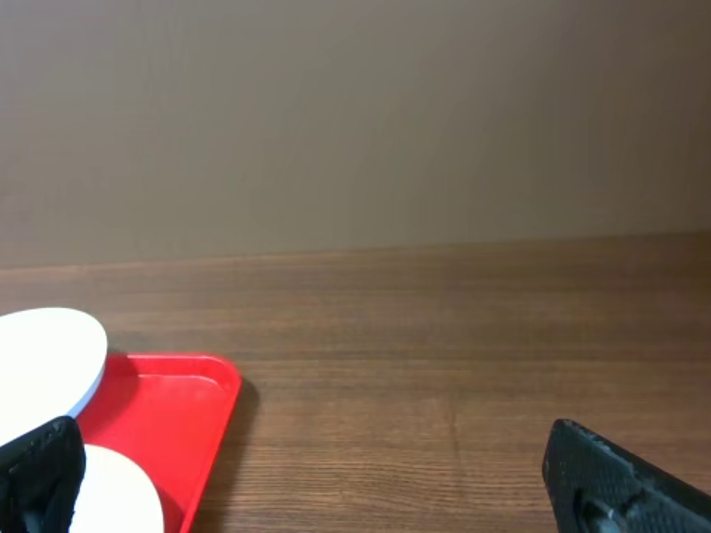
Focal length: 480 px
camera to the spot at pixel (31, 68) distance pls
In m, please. It's roughly 0.515 m from the lens.
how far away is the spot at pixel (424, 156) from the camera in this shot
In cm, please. Approximately 57.7 cm.
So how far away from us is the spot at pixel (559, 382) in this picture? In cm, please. The spot at pixel (559, 382) sits about 38.3 cm away.
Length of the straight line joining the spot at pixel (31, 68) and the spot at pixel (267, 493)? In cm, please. Approximately 53.2 cm.
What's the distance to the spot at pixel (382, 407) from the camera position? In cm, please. Roughly 36.4 cm from the viewpoint.
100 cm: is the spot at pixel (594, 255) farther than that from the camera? No
